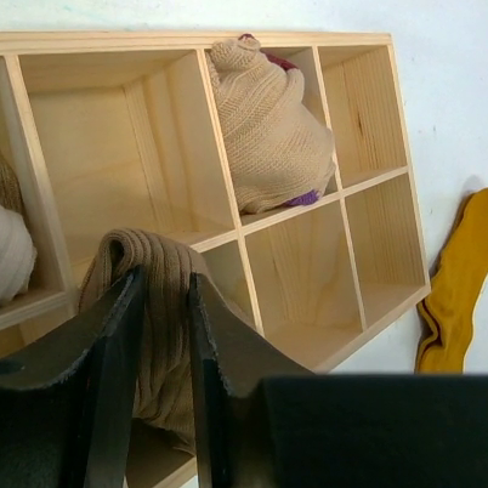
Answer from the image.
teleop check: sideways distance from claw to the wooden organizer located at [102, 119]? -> Left: 3.1 cm.
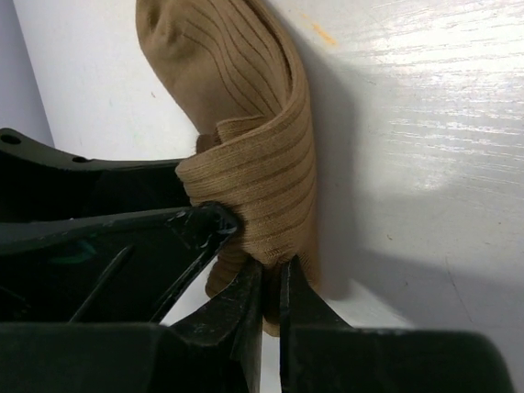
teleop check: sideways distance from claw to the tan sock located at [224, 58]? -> Left: 2.3 cm.
